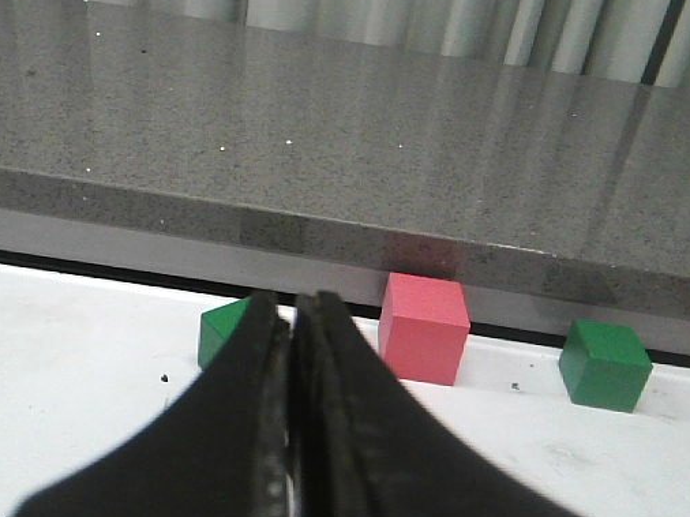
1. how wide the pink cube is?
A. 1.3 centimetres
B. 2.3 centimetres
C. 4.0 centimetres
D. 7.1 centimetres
D.
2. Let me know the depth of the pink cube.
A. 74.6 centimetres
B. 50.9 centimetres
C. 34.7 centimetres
B.
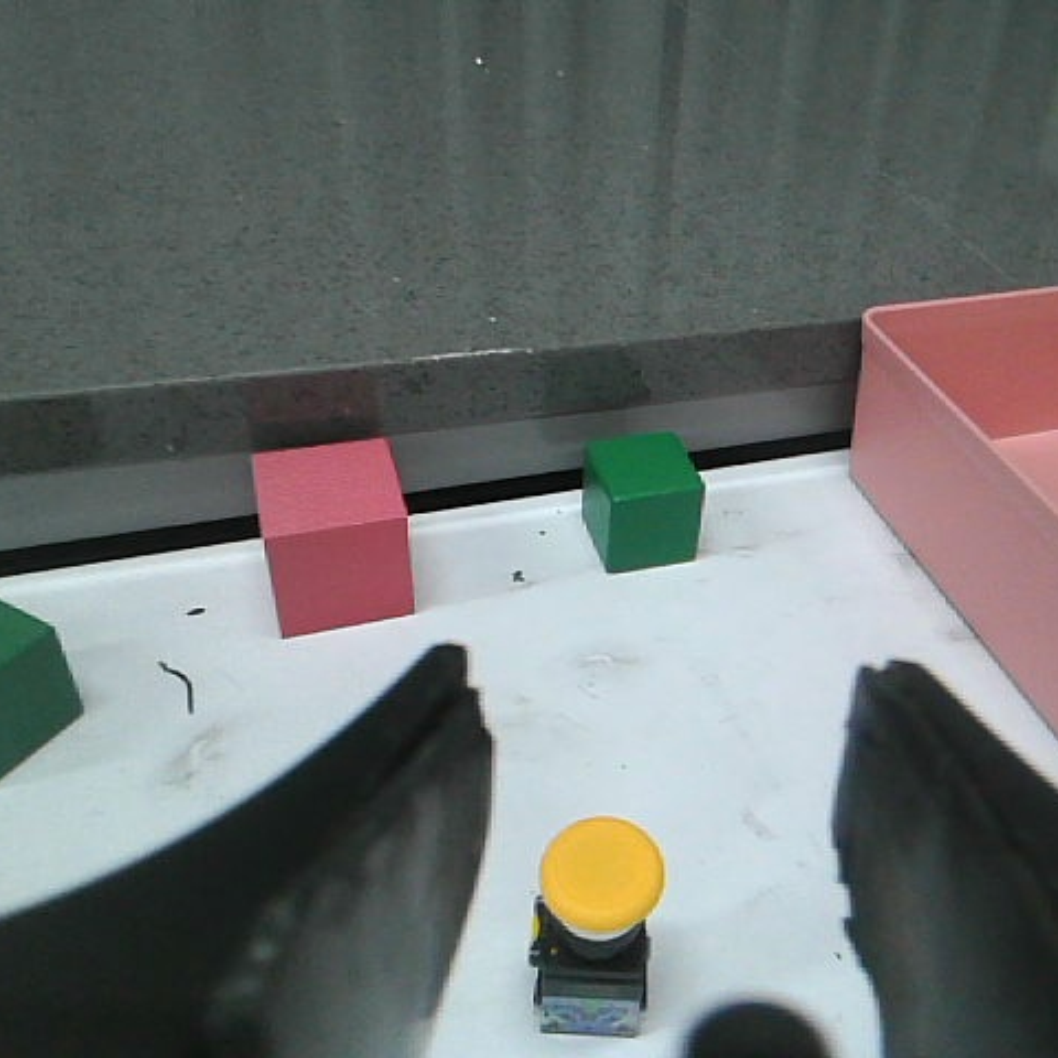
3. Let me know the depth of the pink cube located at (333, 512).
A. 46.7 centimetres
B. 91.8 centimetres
A.
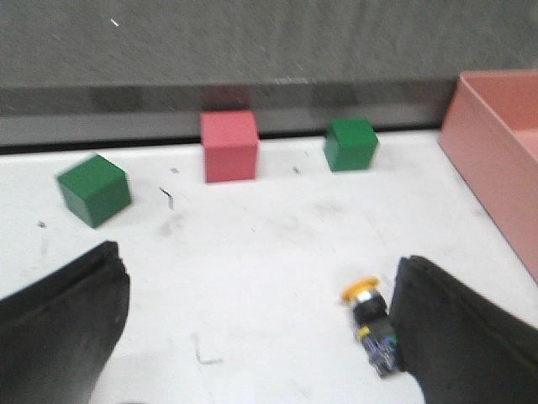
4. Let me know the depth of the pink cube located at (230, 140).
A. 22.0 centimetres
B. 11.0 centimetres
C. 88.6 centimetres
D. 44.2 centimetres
D.
